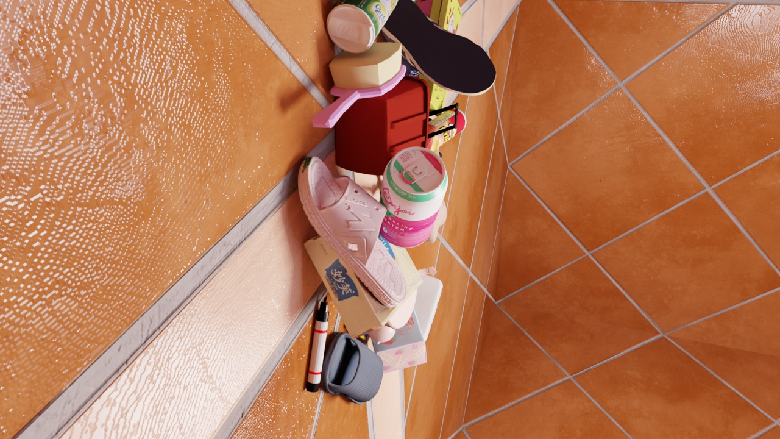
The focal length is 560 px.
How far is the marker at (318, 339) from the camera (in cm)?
84.8
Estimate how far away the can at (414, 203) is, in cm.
80.6
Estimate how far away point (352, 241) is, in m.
0.714
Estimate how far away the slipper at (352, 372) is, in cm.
98.1
